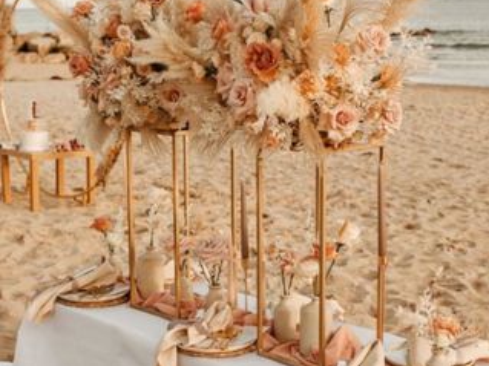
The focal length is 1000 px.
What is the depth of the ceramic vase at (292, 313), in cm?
420.7
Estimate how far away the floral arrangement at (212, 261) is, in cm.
437.1
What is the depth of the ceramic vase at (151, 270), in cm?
491.4
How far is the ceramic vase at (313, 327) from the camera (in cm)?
402.7
